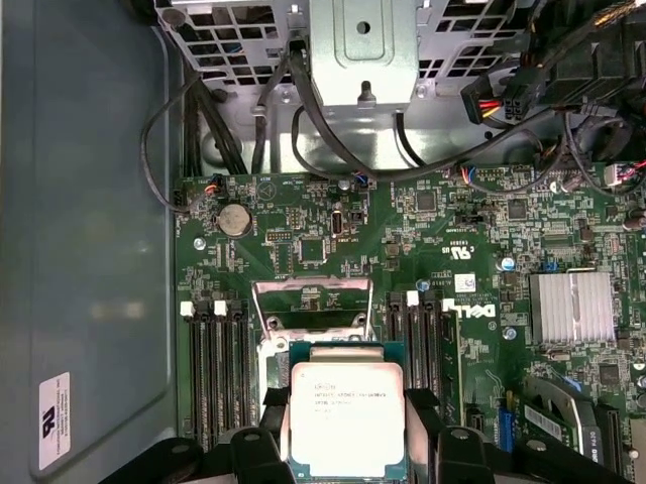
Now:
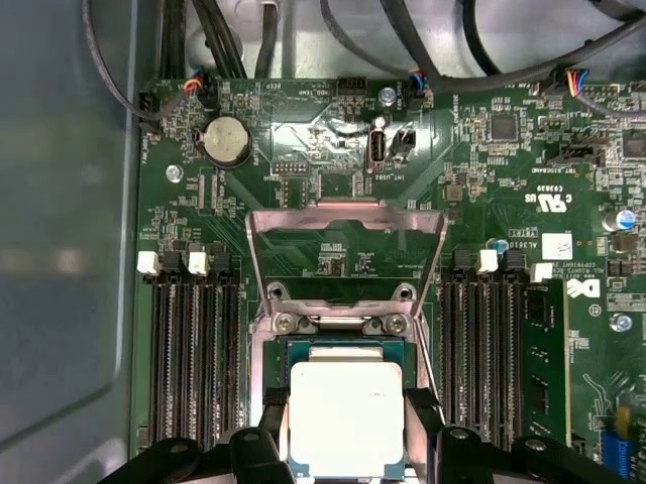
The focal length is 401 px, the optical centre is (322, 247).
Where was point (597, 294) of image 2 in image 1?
[493, 315]
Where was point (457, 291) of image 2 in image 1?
[396, 317]
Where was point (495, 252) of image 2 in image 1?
[417, 292]
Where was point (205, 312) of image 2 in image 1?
[225, 338]
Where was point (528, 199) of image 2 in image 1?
[444, 250]
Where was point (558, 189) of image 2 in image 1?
[464, 242]
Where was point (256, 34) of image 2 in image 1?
[251, 136]
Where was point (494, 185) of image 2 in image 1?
[420, 242]
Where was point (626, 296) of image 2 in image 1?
[513, 315]
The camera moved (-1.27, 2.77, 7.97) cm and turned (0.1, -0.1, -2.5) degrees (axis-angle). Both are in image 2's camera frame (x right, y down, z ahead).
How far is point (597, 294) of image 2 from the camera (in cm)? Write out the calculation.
Match in image 1: (493, 315)
Lens distortion: small
Without the rotation = (493, 315) rotated by (-0.1, 0.1, 2.5) degrees = (491, 323)
Parallax in x = 491 − 597 = -106 px
Pixels from centre = 491 − 322 = 169 px
Depth = (focal length × move right − pixels from centre × move ahead) / parallax = (401 × (-1.27) − 169 × 7.97) / (-106) = (-509.27 − 1346.93) / (-106) = -1856.2 / (-106) = 17.5 cm
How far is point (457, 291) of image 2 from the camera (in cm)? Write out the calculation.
Match in image 1: (396, 317)
Lens distortion: small
Without the rotation = (396, 317) rotated by (-0.1, 0.1, 2.5) degrees = (394, 321)
Parallax in x = 394 − 457 = -63 px
Pixels from centre = 394 − 322 = 72 px
Depth = (focal length × move right − pixels from centre × move ahead) / parallax = (401 × (-1.27) − 72 × 7.97) / (-63) = (-509.27 − 573.84) / (-63) = -1083.11 / (-63) = 17.2 cm
